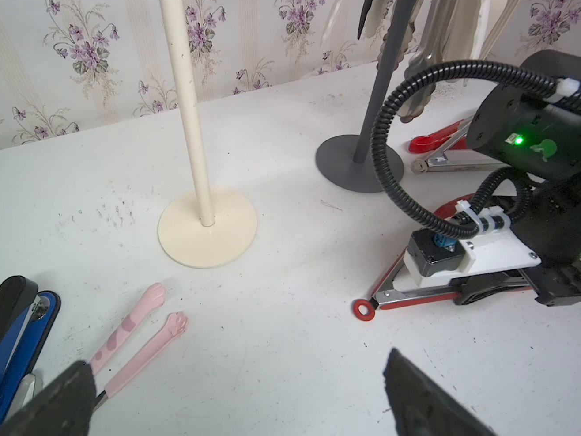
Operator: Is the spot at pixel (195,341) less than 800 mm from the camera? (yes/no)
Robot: yes
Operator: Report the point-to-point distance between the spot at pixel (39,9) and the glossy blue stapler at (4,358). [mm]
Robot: 485 mm
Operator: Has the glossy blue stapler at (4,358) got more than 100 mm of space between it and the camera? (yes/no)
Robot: yes
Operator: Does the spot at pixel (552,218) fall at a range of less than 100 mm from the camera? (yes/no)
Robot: no
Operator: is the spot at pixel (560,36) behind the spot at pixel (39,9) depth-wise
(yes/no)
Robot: yes
